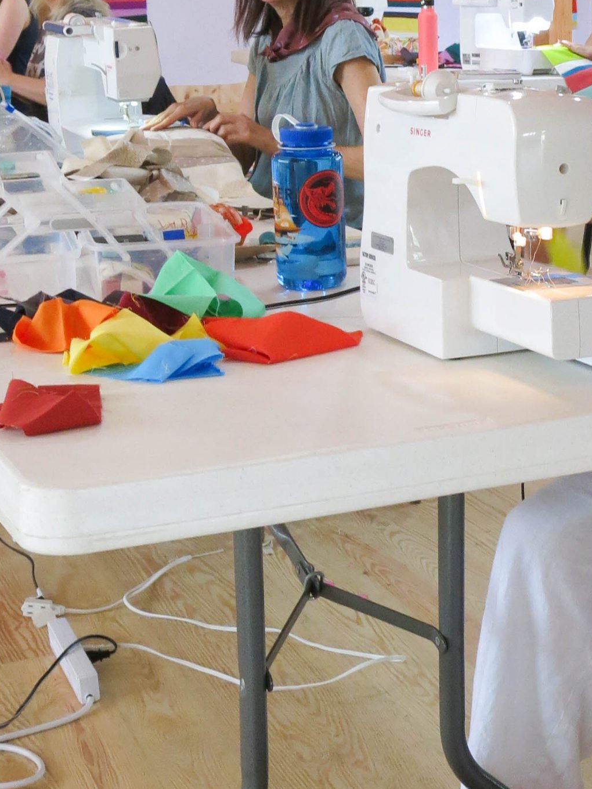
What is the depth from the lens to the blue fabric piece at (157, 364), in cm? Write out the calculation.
Edge pixels: (94, 370), (222, 353)
True size across the view ~ 12.7 cm
Size in the image = sqrt((222 - 94)**2 + (370 - 353)**2) = 129 px
Focal length ~ 1500 px
Distance from the camera = focal length * true size / size in the image = 1500 * 12.7 / 129 = 147.7 cm
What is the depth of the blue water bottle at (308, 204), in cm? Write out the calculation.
Edge pixels: (307, 123), (310, 292)
True size across the view ~ 21.6 cm
Size in the image = sqrt((310 - 307)**2 + (292 - 123)**2) = 169 px
Distance from the camera = focal length * true size / size in the image = 1500 * 21.6 / 169 = 191.7 cm
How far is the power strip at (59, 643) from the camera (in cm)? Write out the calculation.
Edge pixels: (31, 596), (98, 699)
True size across the view ~ 20.3 cm
Size in the image = sqrt((98 - 31)**2 + (699 - 596)**2) = 123 px
Distance from the camera = focal length * true size / size in the image = 1500 * 20.3 / 123 = 247.6 cm
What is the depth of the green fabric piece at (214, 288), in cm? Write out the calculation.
Edge pixels: (161, 267), (261, 316)
True size across the view ~ 12.7 cm
Size in the image = sqrt((261 - 161)**2 + (316 - 267)**2) = 111 px
Distance from the camera = focal length * true size / size in the image = 1500 * 12.7 / 111 = 171.6 cm
